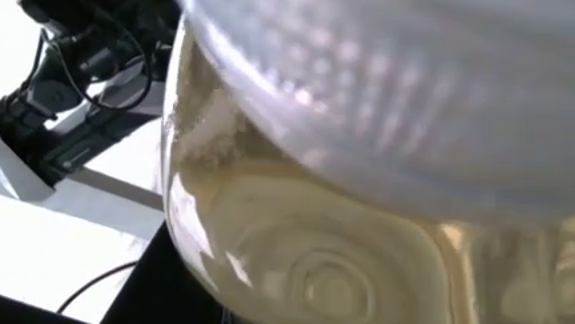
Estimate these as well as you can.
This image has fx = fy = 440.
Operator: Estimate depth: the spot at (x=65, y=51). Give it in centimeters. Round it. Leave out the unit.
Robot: 53
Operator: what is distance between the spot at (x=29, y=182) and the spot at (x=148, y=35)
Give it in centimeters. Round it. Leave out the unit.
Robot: 29
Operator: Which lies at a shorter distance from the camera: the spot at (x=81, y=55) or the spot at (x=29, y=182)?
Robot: spot at (x=81, y=55)
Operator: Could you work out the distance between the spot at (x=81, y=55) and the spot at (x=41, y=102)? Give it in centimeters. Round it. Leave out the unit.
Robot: 9
